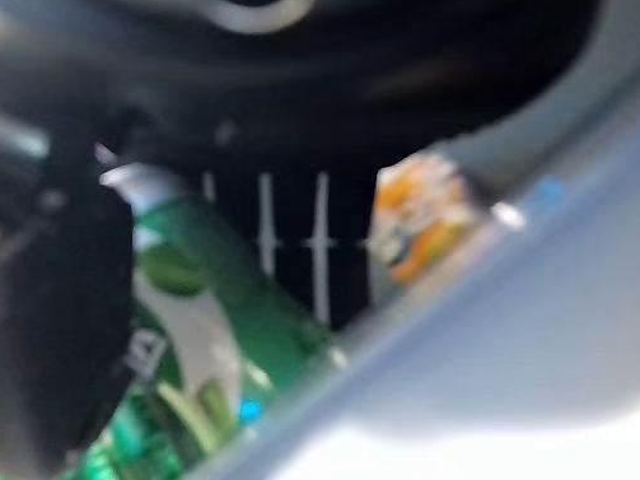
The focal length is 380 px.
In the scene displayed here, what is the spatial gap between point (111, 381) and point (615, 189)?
0.065 m

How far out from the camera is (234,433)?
7.0 centimetres

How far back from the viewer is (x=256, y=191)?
92 mm

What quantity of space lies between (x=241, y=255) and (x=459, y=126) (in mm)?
47

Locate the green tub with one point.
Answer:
(206, 357)

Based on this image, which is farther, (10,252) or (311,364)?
(311,364)

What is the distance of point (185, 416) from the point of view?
69 millimetres

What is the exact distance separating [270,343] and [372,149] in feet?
0.135

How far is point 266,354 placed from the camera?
0.073 metres

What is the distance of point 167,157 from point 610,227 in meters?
0.061

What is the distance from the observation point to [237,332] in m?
0.073

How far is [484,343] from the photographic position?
0.031 m

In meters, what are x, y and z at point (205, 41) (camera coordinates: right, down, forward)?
(-0.015, -0.027, 0.051)

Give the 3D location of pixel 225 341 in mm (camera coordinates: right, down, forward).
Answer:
(-18, 20, 72)

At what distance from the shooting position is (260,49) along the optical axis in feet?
0.169

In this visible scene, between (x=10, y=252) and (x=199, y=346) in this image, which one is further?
(x=199, y=346)

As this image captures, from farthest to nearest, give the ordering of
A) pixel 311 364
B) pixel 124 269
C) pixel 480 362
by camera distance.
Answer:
1. pixel 311 364
2. pixel 124 269
3. pixel 480 362

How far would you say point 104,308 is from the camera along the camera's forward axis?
0.052m
